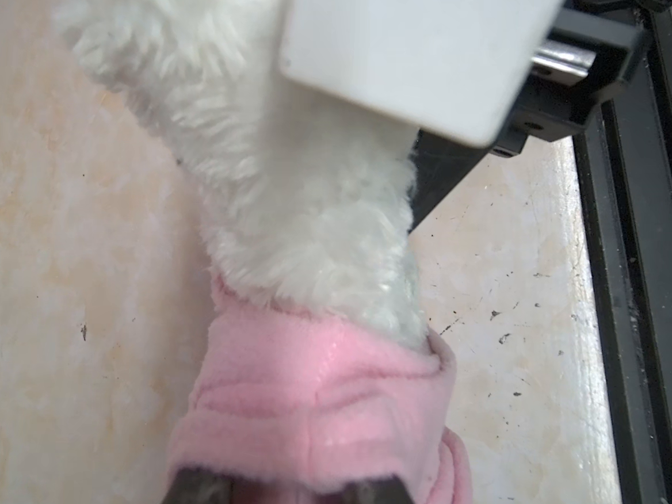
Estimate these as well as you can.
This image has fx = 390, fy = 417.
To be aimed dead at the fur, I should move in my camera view up.
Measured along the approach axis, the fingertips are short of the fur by 0.8 centimetres.
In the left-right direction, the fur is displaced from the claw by 1.7 centimetres to the left.
